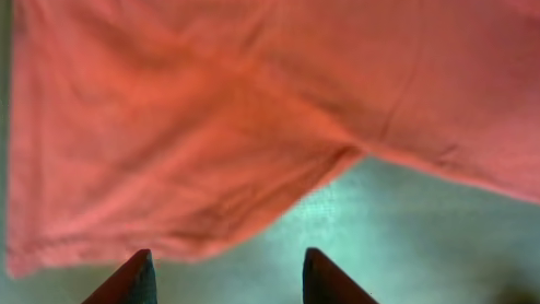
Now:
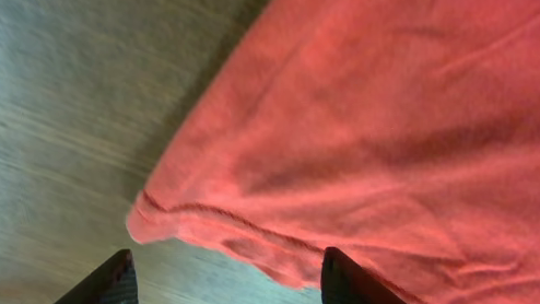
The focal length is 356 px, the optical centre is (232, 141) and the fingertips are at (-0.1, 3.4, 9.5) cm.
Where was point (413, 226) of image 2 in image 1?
[179, 196]
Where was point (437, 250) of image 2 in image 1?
[203, 203]
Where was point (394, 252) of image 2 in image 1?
[181, 216]
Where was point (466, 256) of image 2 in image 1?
[219, 199]
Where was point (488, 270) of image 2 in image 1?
[239, 200]
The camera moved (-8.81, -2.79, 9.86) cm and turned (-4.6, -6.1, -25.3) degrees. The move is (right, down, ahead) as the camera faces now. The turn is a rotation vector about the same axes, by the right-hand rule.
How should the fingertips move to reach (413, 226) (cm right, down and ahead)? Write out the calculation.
Match in image 1: (179, 196)
Lens distortion: small
Without the rotation = (179, 196) rotated by (4.6, 6.1, 25.3) degrees = (204, 148)
Shift in x = 204 - 413 = -209 px
Pixels from centre = 204 - 232 = -28 px
Depth = (focal length * move right - pixels from centre * move ahead) / shift = (356 * (-8.81) - (-28) * 9.86) / (-209) = (-3136.36 - (-276.08)) / (-209) = -2860.28 / (-209) = 13.7 cm
Right of the camera = (x - centre x) * depth / focal length = (413 - 232) * 13.7 / 356 = 7.0 cm
Down from the camera = (y - centre y) * depth / focal length = (226 - 141) * 13.7 / 356 = 3.3 cm
From the fingertips = (right, down, depth) - fingertips = (7.0, 3.3, 13.7) - (-0.1, 3.4, 9.5) = (7.1, -0.1, 4.2) cm
Between the fingers? no
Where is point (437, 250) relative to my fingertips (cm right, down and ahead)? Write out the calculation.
Match in image 1: (203, 203)
Lens distortion: small
Without the rotation = (203, 203) rotated by (4.6, 6.1, 25.3) degrees = (223, 165)
Shift in x = 223 - 437 = -214 px
Pixels from centre = 223 - 232 = -9 px
Depth = (focal length * move right - pixels from centre * move ahead) / shift = (356 * (-8.81) - (-9) * 9.86) / (-214) = (-3136.36 - (-88.74)) / (-214) = -3047.62 / (-214) = 14.2 cm
Right of the camera ≈ 8.3 cm
Down from the camera ≈ 4.4 cm
From the fingertips = (right, down, depth) - fingertips = (8.3, 4.4, 14.2) - (-0.1, 3.4, 9.5) = (8.4, 1.0, 4.7) cm
Between the fingers? no
